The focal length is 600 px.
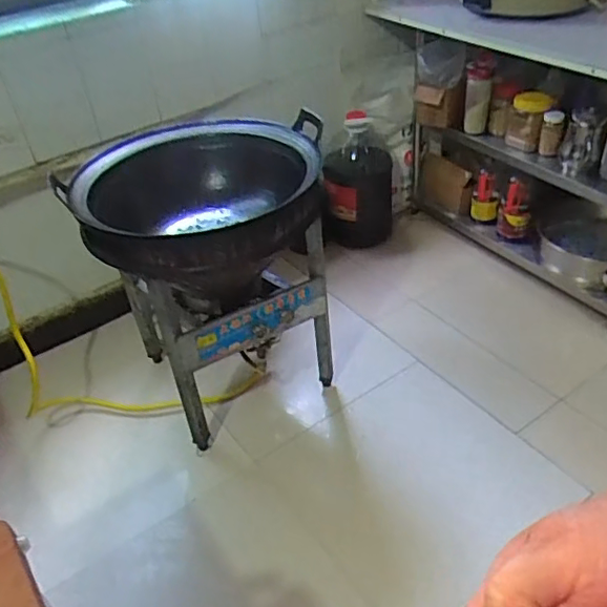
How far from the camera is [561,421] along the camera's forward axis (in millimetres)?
1662

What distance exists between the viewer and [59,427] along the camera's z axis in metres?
1.74

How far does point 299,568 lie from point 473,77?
5.309ft

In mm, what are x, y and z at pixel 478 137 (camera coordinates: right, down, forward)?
(593, -564, 2043)

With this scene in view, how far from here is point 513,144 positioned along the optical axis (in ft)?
6.60

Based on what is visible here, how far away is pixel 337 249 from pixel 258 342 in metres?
0.78

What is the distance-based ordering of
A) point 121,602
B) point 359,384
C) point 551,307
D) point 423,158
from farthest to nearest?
point 423,158, point 551,307, point 359,384, point 121,602

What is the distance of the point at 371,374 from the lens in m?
1.79

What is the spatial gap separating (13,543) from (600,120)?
1.82m

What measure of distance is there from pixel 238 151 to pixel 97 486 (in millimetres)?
950

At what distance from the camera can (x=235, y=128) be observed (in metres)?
1.50

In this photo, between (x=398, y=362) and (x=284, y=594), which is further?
(x=398, y=362)

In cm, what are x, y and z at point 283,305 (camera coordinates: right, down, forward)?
(-5.2, 0.4, 153.0)

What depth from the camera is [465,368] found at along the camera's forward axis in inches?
71.13

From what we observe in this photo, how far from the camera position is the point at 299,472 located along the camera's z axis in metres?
1.57

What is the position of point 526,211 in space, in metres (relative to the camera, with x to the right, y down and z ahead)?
(0.782, -0.322, 2.113)

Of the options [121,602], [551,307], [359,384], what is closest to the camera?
[121,602]

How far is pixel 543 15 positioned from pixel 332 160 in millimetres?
793

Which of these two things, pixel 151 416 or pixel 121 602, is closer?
pixel 121 602

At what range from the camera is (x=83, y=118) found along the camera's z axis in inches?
70.94

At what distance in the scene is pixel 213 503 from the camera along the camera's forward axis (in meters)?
1.51

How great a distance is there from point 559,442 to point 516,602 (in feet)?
4.86

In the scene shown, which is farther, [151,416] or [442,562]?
[151,416]
